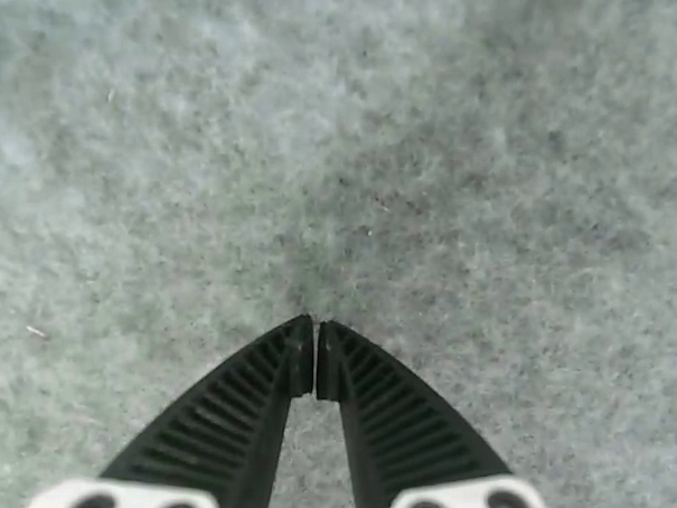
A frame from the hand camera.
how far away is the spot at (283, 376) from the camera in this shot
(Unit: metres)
0.106 m
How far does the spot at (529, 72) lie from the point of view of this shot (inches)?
4.4 in
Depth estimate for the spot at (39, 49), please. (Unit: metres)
0.111 m
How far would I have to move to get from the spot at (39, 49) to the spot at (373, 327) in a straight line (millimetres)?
98 mm
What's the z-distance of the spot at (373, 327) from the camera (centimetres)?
12.8 cm
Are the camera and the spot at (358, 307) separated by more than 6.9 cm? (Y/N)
Y
